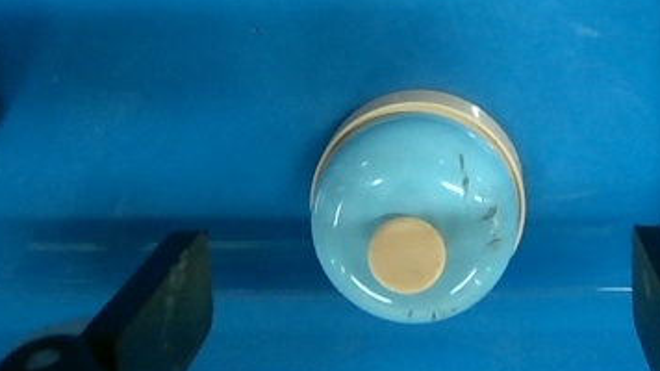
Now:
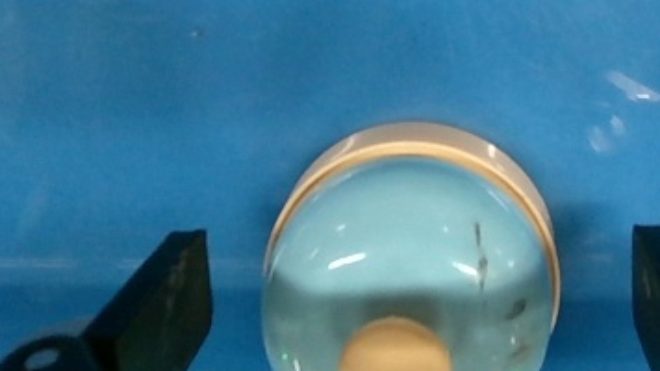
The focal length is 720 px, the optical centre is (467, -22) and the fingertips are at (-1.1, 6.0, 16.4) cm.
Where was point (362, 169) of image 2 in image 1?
[378, 123]
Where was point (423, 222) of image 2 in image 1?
[423, 156]
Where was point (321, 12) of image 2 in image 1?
[345, 11]
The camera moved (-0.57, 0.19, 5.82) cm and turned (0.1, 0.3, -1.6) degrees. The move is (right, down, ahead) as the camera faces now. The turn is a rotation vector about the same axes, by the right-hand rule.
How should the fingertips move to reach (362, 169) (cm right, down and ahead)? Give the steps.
Match in image 1: (378, 123)
Lens distortion: small
Corrected for the turn = (378, 123) rotated by (-0.1, -0.3, 1.6) degrees = (370, 122)
Disparity in y = 122 - 169 = -47 px
Pixels from centre = 122 - (-22) = 144 px
Depth = (focal length × move down - pixels from centre × move ahead) / disparity = (720 × 0.19 - 144 × 5.82) / (-47) = (136.8 - 838.08) / (-47) = -701.28 / (-47) = 14.9 cm
Right of the camera = (x - centre x) × depth / focal length = (362 - 467) × 14.9 / 720 = -2.2 cm
Down from the camera = (y - centre y) × depth / focal length = (169 - (-22)) × 14.9 / 720 = 4.0 cm
Offset = (right, down, depth) - fingertips = (-2.2, 4.0, 14.9) - (-1.1, 6.0, 16.4) = (-1.1, -2.0, -1.5) cm
Would the fingertips close on that exact spot? no
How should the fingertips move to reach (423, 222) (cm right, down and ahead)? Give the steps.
Match in image 1: (423, 156)
Lens distortion: small
Corrected for the turn = (423, 156) rotated by (-0.1, -0.3, 1.6) degrees = (414, 156)
Disparity in y = 156 - 222 = -66 px
Pixels from centre = 156 - (-22) = 178 px
Depth = (focal length × move down - pixels from centre × move ahead) / disparity = (720 × 0.19 - 178 × 5.82) / (-66) = (136.8 - 1035.96) / (-66) = -899.16 / (-66) = 13.6 cm
Right of the camera = (x - centre x) × depth / focal length = (423 - 467) × 13.6 / 720 = -0.8 cm
Down from the camera = (y - centre y) × depth / focal length = (222 - (-22)) × 13.6 / 720 = 4.6 cm
Offset = (right, down, depth) - fingertips = (-0.8, 4.6, 13.6) - (-1.1, 6.0, 16.4) = (0.3, -1.4, -2.8) cm
Would the fingertips close on that exact spot? maybe
